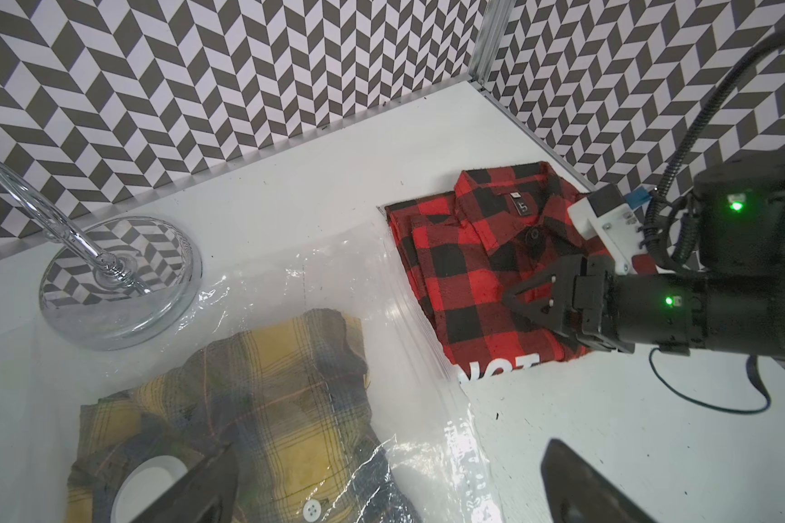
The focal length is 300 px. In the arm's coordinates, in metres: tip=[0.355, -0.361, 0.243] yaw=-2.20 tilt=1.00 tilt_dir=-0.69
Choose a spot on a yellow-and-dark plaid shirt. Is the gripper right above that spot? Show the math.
Yellow-and-dark plaid shirt: at (268, 391)
Spot straight below the gripper: (344, 449)
Gap right in the picture ≈ -0.061 m
Gap up in the picture ≈ 0.037 m
Picture right, in the arm's axes = (cos(yaw), sin(yaw)) = (cos(-2.20), sin(-2.20)) = (-0.589, -0.808)
Picture up, in the arm's axes = (-sin(yaw), cos(yaw)) = (0.808, -0.589)
Move = gap right · picture right + gap up · picture up = -0.061 · (-0.589, -0.808) + 0.037 · (0.808, -0.589) = (0.066, 0.027) m
Goal = tip + move = (0.355, -0.361) + (0.066, 0.027) = (0.421, -0.334) m
Length of the move = √(0.066² + 0.027²) = 0.071 m
Lined up (within 0.02 m)? 0.071 ≥ 0.02, so no
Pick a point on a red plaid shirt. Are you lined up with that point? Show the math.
Red plaid shirt: at (477, 236)
Spot straight below the gripper: (344, 449)
Gap right in the picture ≈ 0.166 m
Gap up in the picture ≈ 0.226 m
Picture right, in the arm's axes = (cos(yaw), sin(yaw)) = (cos(-2.20), sin(-2.20)) = (-0.589, -0.808)
Picture up, in the arm's axes = (-sin(yaw), cos(yaw)) = (0.808, -0.589)
Move = gap right · picture right + gap up · picture up = 0.166 · (-0.589, -0.808) + 0.226 · (0.808, -0.589) = (0.085, -0.267) m
Goal = tip + move = (0.355, -0.361) + (0.085, -0.267) = (0.440, -0.628) m
Length of the move = √(0.085² + (-0.267)²) = 0.280 m
Lined up (within 0.02 m)? 0.280 ≥ 0.02, so no
